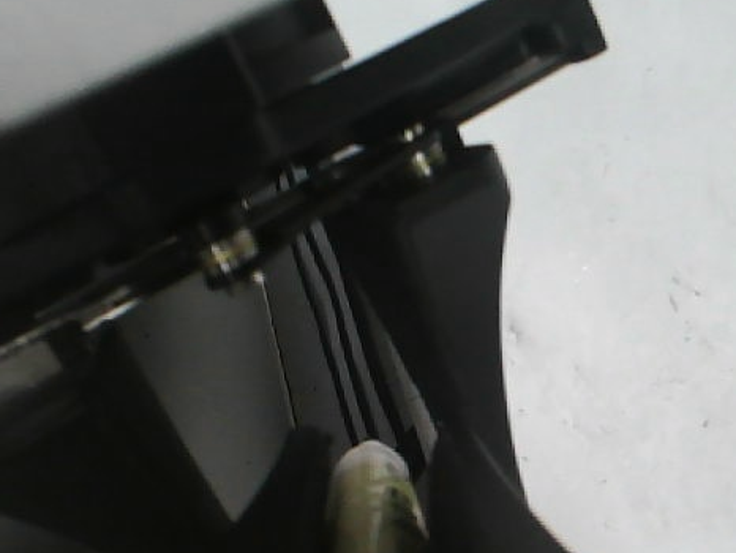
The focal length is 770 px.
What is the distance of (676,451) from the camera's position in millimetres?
250

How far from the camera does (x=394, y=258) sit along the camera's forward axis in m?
0.135

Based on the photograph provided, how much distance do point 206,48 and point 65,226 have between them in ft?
0.103

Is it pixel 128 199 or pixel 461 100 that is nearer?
pixel 128 199

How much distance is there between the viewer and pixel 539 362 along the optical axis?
284mm

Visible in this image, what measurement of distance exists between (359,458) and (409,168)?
0.163 ft

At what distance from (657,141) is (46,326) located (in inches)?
9.39

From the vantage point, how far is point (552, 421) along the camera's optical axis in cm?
27.5

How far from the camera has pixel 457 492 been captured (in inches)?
3.62

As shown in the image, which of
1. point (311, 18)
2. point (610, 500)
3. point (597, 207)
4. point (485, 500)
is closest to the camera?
point (485, 500)

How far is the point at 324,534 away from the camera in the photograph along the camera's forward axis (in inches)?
3.46

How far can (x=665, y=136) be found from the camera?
0.933 ft

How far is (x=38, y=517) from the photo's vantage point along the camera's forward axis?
121mm

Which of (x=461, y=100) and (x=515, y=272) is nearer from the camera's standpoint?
(x=461, y=100)

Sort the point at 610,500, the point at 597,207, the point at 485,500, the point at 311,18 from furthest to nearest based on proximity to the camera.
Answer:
the point at 597,207 > the point at 610,500 > the point at 311,18 > the point at 485,500

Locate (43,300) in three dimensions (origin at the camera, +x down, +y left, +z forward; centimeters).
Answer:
(0.3, 4.6, 11.1)

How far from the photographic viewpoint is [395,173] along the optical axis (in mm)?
128

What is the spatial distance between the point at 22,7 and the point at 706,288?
23.7cm

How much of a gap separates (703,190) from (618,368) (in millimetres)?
70

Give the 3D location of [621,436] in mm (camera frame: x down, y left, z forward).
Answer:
(54, -86, 261)

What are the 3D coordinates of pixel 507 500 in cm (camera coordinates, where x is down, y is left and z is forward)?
(2.6, -1.6, 9.1)

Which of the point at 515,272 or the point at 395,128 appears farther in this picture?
the point at 515,272

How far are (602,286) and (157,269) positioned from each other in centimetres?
19.9
